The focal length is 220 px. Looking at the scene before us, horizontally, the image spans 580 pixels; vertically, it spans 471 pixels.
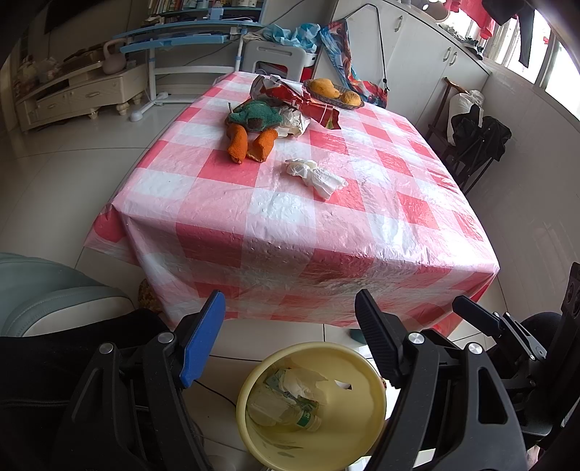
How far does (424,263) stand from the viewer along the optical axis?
195 millimetres

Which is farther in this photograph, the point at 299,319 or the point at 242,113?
the point at 299,319

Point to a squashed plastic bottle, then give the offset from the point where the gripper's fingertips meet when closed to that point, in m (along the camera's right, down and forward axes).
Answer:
[286,413], offset (-0.003, 0.340, 0.229)

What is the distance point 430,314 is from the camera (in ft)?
1.026

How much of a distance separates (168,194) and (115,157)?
39.03 inches

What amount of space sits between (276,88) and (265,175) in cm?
13.4

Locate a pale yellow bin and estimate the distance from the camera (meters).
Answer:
[312, 406], 0.374 meters

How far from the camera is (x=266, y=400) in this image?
37.3cm

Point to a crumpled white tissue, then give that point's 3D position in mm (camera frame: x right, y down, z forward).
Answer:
(315,174), at (26, -58, 208)

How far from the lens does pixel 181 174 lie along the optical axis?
0.189 metres

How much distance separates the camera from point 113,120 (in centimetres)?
95.2

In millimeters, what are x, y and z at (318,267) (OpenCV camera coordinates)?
(26, 28, 193)

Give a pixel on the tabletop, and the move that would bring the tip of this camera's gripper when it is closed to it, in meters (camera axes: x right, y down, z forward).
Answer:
(290, 225), offset (0.002, -0.043, 0.050)

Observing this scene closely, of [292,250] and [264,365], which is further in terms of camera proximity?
[264,365]

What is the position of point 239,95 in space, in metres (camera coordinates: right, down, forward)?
(-0.090, -0.258, 0.346)

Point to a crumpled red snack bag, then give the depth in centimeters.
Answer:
(301,100), 24.3 centimeters

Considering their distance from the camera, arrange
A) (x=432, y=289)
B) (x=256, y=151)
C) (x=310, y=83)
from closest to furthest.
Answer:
(x=256, y=151)
(x=432, y=289)
(x=310, y=83)

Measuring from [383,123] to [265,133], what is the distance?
334 mm

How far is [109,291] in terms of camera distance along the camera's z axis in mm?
305

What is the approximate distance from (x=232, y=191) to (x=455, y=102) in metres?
1.579

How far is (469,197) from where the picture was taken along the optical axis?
3.578ft

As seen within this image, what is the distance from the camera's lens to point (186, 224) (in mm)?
163
